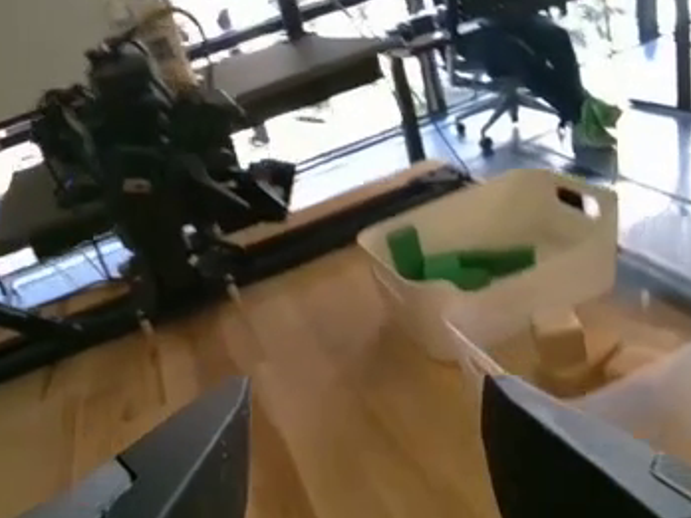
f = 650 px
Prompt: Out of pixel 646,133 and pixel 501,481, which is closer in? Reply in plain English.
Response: pixel 501,481

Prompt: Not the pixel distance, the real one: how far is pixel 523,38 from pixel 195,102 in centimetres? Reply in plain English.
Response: That's roughly 245.6 cm.

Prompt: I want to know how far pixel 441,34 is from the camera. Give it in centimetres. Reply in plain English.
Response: About 232.8 cm from the camera.

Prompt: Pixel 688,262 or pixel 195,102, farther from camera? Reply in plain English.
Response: I'd go with pixel 195,102.

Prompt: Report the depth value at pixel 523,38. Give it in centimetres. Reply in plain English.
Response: That's 273.1 cm.

